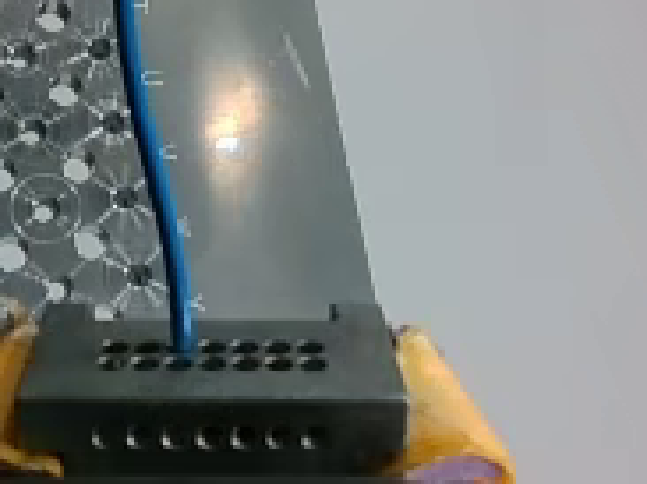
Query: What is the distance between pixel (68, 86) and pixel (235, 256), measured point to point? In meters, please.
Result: My estimate is 0.061 m.
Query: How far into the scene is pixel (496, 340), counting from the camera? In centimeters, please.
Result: 30.0 cm.
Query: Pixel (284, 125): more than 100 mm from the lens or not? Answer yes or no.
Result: yes
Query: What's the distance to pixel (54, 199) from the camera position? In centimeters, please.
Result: I'd say 25.8 cm.
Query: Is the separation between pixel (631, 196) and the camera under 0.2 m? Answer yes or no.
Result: no
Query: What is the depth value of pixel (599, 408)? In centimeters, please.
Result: That's 30.8 cm.
